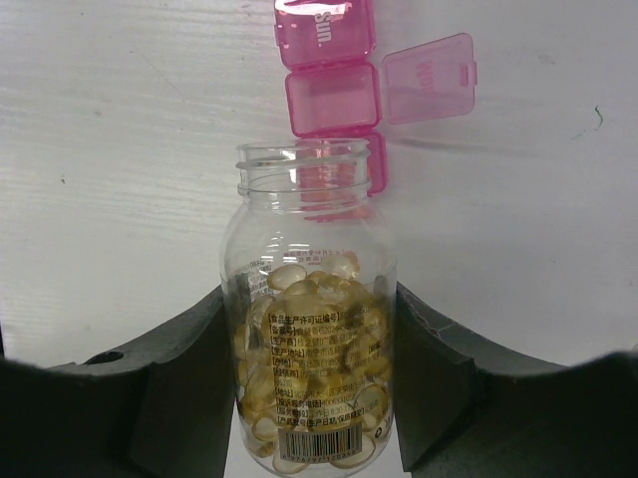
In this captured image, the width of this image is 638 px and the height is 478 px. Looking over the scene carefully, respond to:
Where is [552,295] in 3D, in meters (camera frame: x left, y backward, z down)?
(-0.125, -0.206, 0.029)

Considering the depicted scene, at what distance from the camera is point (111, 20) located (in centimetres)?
17.9

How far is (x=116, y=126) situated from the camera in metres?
0.19

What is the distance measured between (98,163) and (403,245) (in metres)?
0.16

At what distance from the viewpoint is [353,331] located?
0.300 feet

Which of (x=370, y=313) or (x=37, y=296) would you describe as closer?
(x=370, y=313)

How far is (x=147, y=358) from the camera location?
0.07 m

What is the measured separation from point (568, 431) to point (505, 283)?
17.6 cm

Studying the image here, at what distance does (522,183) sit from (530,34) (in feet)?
0.22

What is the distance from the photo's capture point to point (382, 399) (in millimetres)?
102

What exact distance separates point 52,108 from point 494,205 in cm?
22.5

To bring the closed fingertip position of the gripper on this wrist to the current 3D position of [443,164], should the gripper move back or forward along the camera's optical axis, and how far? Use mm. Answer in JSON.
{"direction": "forward", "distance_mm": 41}

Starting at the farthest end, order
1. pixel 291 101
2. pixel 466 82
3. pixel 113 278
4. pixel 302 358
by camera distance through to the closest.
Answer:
pixel 113 278
pixel 291 101
pixel 466 82
pixel 302 358

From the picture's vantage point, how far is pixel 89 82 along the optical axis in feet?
0.61

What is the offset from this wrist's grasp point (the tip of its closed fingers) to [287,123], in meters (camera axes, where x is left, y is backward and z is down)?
(0.013, -0.038, -0.073)

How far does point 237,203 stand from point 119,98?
0.250ft

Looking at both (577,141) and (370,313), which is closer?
(370,313)

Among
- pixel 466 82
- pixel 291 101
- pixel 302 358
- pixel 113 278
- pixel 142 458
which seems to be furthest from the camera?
pixel 113 278

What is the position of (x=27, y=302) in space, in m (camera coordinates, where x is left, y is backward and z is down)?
(0.165, -0.217, 0.035)

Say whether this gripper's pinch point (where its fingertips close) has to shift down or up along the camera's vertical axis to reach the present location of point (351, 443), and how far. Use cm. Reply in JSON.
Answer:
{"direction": "down", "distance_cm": 3.4}

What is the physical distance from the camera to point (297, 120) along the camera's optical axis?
168mm

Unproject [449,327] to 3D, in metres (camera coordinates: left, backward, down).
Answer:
(-0.032, -0.095, 0.021)

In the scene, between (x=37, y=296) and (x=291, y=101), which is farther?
(x=37, y=296)

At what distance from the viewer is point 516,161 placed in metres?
0.19

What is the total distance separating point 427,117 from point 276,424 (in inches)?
4.79

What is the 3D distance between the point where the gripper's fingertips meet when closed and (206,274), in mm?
83

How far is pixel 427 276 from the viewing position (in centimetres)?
20.5
